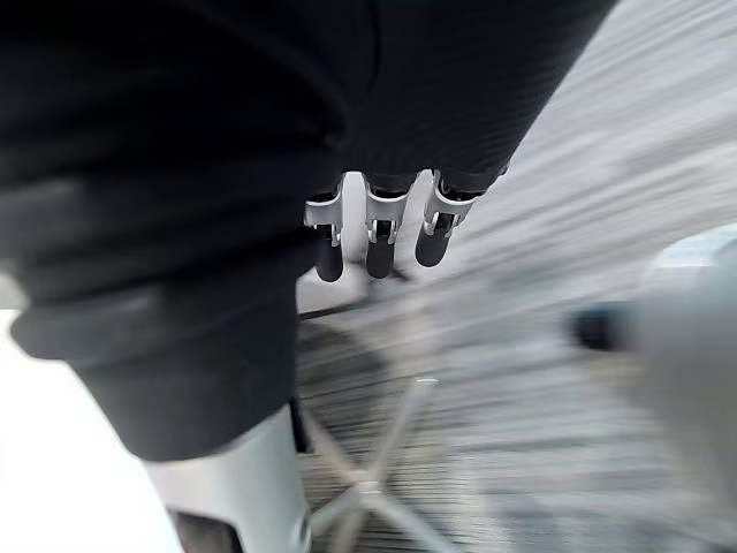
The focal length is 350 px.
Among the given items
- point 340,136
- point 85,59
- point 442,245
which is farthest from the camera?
point 442,245

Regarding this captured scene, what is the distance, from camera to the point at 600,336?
49.1cm

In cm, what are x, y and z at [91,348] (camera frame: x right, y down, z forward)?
(-3.7, 0.8, 4.8)

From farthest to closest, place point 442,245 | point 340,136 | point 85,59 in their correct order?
point 442,245 → point 340,136 → point 85,59

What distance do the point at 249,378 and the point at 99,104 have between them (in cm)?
4.3

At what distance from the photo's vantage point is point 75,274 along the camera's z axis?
45 mm

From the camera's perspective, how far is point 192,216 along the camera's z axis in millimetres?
46

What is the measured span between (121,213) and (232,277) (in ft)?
0.052

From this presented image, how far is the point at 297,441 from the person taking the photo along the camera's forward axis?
77 mm

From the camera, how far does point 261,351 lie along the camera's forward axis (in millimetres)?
62

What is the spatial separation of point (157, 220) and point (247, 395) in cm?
3.3

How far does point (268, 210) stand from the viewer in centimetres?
5.3

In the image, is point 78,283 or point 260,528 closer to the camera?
point 78,283

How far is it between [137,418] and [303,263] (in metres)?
0.036

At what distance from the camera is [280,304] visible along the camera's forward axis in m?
0.062

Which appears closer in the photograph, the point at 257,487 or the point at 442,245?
the point at 257,487

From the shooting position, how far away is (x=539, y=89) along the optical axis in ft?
0.182

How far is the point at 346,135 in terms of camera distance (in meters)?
0.056

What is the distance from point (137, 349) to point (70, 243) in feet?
0.053

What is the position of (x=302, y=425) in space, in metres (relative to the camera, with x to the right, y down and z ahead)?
(-0.012, 0.030, 0.078)

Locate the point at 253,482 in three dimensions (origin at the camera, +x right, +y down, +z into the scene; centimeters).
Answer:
(-1.9, 3.5, 6.3)

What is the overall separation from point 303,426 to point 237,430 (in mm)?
21

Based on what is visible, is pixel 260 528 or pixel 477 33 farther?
pixel 260 528
